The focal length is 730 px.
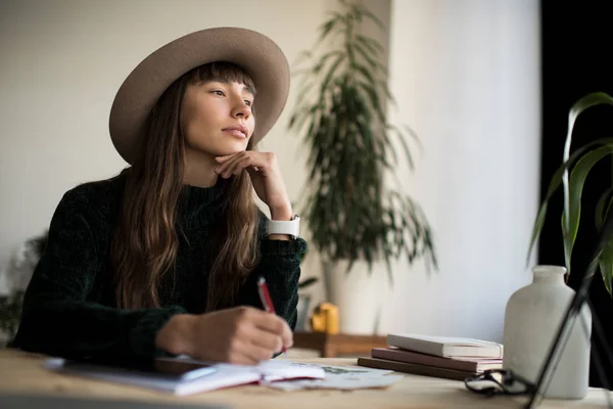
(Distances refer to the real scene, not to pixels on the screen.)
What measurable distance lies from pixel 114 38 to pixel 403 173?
157 centimetres

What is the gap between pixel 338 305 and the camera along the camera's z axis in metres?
3.37

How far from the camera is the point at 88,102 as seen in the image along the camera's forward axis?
3383 millimetres

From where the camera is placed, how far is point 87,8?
342 centimetres

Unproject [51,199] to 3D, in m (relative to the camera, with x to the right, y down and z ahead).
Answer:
(-1.15, -0.02, 3.28)

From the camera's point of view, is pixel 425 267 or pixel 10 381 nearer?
pixel 10 381

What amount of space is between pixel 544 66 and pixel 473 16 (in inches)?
18.8

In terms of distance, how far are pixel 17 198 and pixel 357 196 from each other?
4.99 ft

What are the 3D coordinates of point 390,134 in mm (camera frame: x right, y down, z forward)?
(435, -361, 3752)

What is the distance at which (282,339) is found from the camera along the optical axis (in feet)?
2.88

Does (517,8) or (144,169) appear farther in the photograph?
(517,8)

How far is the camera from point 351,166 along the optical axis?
3.38m

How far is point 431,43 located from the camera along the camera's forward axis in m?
3.68

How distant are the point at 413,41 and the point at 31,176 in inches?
78.2

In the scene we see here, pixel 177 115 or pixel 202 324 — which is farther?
pixel 177 115

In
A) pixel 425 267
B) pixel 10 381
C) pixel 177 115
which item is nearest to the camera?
pixel 10 381

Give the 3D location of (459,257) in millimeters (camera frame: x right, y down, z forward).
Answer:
(733, 253, 3488)

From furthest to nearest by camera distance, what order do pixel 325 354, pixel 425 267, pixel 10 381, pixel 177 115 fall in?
pixel 425 267
pixel 325 354
pixel 177 115
pixel 10 381

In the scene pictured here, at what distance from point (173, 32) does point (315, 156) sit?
36.9 inches

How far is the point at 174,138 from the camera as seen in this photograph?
61.4 inches

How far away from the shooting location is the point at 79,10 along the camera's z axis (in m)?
3.40

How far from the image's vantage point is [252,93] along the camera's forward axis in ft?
5.53

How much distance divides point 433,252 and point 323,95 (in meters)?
0.91
